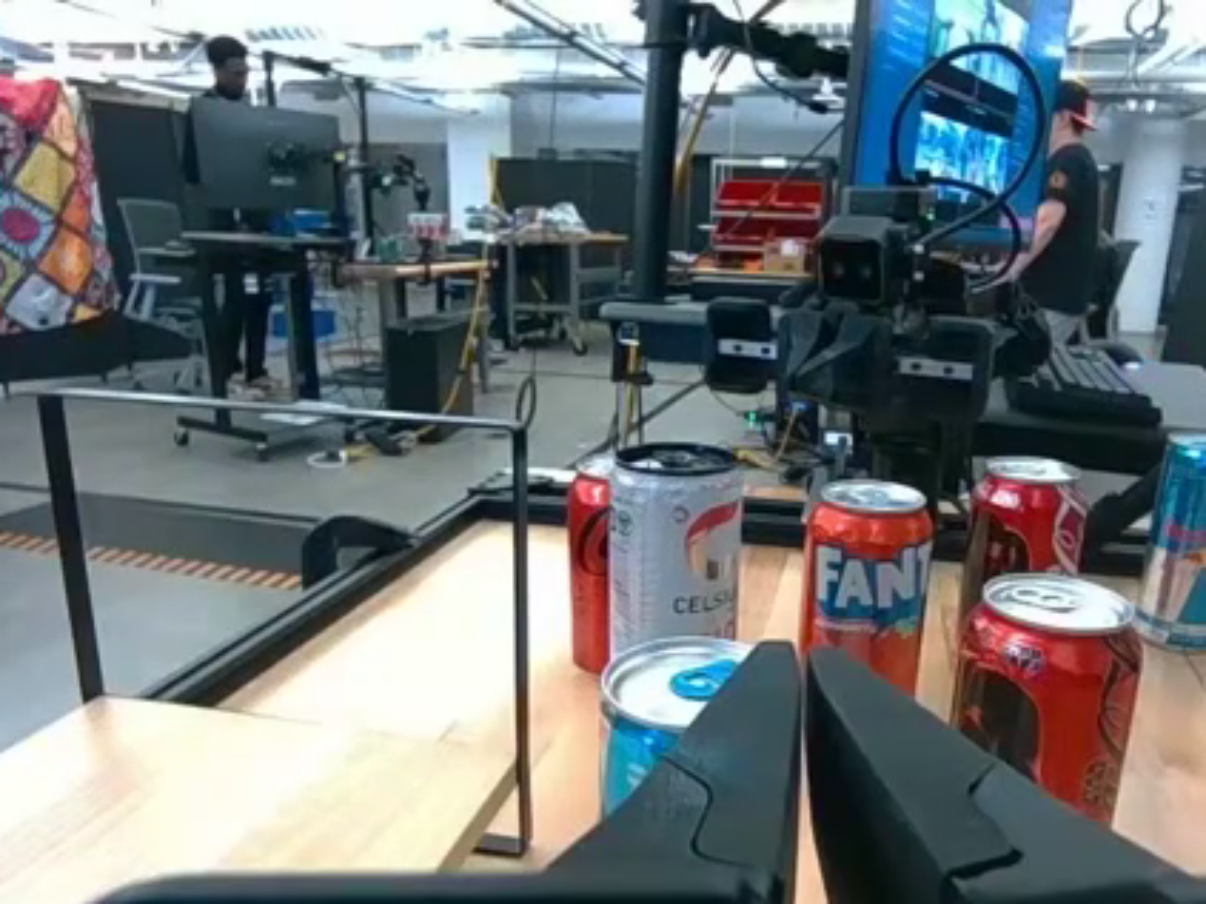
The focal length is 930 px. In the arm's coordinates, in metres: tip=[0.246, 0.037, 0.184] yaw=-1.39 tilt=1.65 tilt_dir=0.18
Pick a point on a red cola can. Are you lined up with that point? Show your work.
Red cola can: at (1047, 660)
Where the gripper would land if lowered straight down: below the image
Offset right in the image ~ 0.107 m
Offset up in the image ~ 0.196 m
Image right, in the arm's axes = (cos(yaw), sin(yaw)) = (cos(-1.39), sin(-1.39)) = (0.180, -0.984)
Image up, in the arm's axes = (-sin(yaw), cos(yaw)) = (0.984, 0.180)
Move = offset right * image right + offset up * image up = 0.107 * (0.180, -0.984) + 0.196 * (0.984, 0.180) = (0.212, -0.070) m
Goal = tip + move = (0.246, 0.037) + (0.212, -0.070) = (0.458, -0.033) m
Length of the move = sqrt(0.212**2 + (-0.070)**2) = 0.223 m
Lined up (within 0.02 m)? 0.223 >= 0.02, so no
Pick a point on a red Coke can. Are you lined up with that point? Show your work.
Red Coke can: at (585, 509)
Where the gripper would land if lowered straight down: below the image
Offset right in the image ~ -0.080 m
Offset up in the image ~ 0.383 m
Image right, in the arm's axes = (cos(yaw), sin(yaw)) = (cos(-1.39), sin(-1.39)) = (0.180, -0.984)
Image up, in the arm's axes = (-sin(yaw), cos(yaw)) = (0.984, 0.180)
Move = offset right * image right + offset up * image up = -0.080 * (0.180, -0.984) + 0.383 * (0.984, 0.180) = (0.362, 0.148) m
Goal = tip + move = (0.246, 0.037) + (0.362, 0.148) = (0.608, 0.185) m
Length of the move = sqrt(0.362**2 + 0.148**2) = 0.391 m
Lined up (within 0.02 m)? 0.391 >= 0.02, so no
